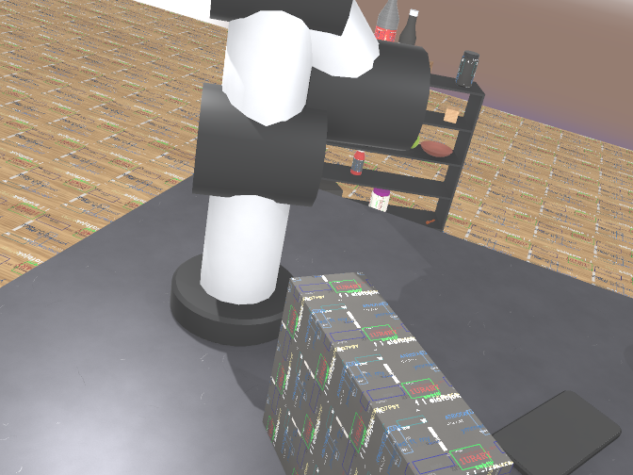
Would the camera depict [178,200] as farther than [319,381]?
Yes

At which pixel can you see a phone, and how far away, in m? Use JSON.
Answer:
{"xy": [557, 435], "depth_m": 0.656}

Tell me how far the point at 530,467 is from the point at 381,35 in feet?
6.584

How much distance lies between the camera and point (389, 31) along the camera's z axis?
2380mm

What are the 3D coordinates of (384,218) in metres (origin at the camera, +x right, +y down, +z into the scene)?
(0.104, -0.030, 1.023)

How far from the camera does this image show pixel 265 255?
0.687 meters

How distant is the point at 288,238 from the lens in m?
0.916

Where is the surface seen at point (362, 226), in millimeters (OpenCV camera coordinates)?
(67, -16, 986)

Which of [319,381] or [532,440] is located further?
[532,440]

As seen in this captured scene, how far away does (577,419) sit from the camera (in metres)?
0.682

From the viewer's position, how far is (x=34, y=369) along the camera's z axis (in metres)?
0.626

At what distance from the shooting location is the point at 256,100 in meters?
0.605

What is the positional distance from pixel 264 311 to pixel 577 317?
1.425 feet

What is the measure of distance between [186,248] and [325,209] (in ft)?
0.805

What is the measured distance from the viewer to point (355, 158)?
2.649 metres

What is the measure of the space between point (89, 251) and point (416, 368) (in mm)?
486

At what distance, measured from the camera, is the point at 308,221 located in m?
0.971

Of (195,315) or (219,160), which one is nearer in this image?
(219,160)
